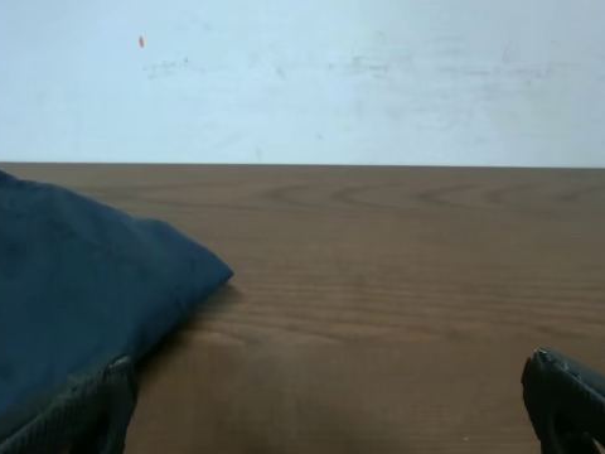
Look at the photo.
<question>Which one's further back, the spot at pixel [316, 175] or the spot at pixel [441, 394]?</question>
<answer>The spot at pixel [316, 175] is deeper.</answer>
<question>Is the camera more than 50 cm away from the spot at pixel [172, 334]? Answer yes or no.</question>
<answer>no</answer>
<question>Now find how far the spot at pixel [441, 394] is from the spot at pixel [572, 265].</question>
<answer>Straight line: 23.3 cm.</answer>
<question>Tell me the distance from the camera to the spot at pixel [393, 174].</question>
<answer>It's 58.8 cm away.</answer>
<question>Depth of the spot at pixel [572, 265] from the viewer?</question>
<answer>Roughly 39.9 cm.</answer>
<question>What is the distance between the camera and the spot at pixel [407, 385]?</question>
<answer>Depth: 28.2 cm.</answer>
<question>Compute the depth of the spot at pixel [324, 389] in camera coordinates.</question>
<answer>Close to 28.1 cm.</answer>
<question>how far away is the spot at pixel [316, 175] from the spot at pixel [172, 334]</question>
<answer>The distance is about 32.4 cm.</answer>
